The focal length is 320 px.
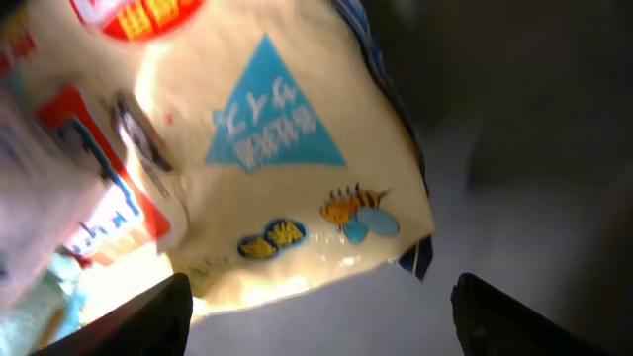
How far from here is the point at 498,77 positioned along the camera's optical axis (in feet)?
0.359

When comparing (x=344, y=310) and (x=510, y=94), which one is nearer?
(x=510, y=94)

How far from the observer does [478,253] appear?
0.426 feet

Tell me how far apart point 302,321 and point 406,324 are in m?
0.047

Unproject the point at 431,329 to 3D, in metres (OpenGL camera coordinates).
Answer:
(0.050, -0.068, -0.142)

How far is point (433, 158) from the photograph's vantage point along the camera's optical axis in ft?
0.392

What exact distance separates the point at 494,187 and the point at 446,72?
1.85 inches

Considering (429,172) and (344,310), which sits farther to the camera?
(344,310)

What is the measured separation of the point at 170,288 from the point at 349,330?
8.9cm

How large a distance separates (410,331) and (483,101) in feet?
0.335

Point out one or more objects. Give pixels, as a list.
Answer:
- cream packet [286, 148]
- red-and-white package [94, 193]

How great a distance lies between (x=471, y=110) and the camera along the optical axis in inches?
4.46

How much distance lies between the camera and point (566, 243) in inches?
4.96

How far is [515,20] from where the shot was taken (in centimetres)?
10.4

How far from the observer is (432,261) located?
0.132 meters

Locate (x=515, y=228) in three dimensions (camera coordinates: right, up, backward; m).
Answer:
(0.078, -0.020, -0.126)

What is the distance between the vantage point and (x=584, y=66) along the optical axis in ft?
0.350
